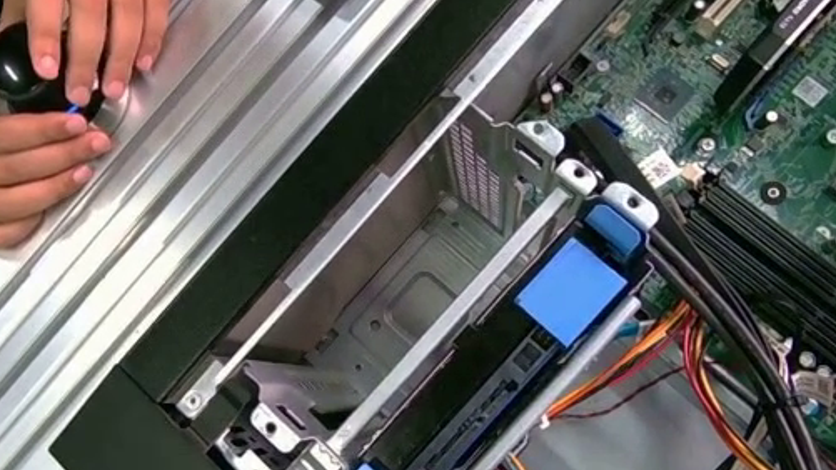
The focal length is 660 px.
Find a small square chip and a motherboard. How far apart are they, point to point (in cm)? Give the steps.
Small square chip: at (666, 94), depth ≈ 33.1 cm
Motherboard: at (781, 152), depth ≈ 32.1 cm
Gap in the image plane ≈ 6.1 cm
Depth gap = 33.1 − 32.1 = 1.0 cm
Distance = √(gap in the image plane² + depth gap²) = √(6.1² + 1.0²) = 6.2 cm
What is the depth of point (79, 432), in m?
0.200
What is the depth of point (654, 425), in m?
0.335
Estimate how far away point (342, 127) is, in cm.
19.5
